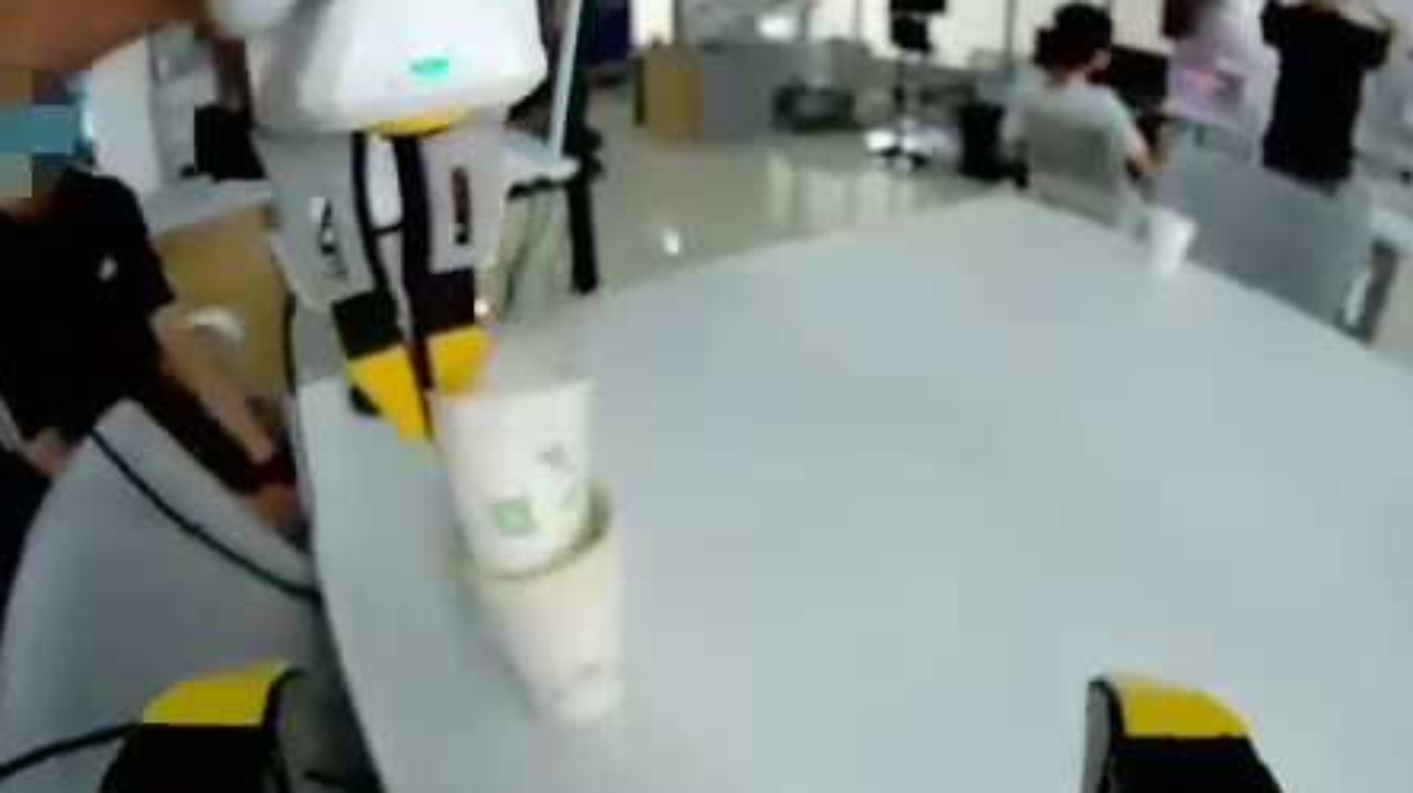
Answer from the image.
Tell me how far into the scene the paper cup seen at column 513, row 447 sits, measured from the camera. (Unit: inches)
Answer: 9.1
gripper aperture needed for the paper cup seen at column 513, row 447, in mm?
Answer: 55
